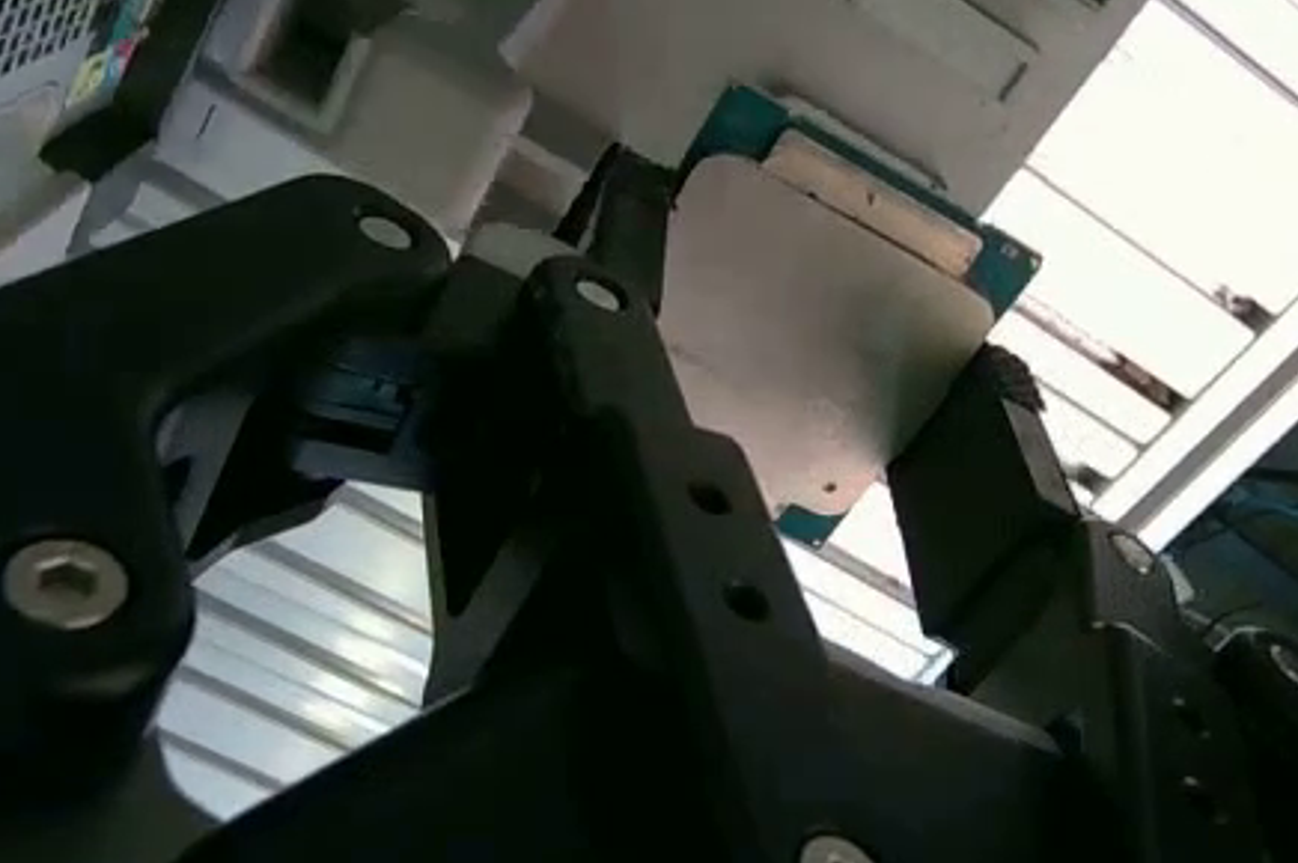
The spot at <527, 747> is 0.29m above the tabletop.
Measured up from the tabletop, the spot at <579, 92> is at 0.00m.
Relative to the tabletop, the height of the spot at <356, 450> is 0.25m.
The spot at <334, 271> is 0.25m above the tabletop.
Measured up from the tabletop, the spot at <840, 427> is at 0.21m.
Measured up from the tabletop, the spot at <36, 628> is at 0.29m.
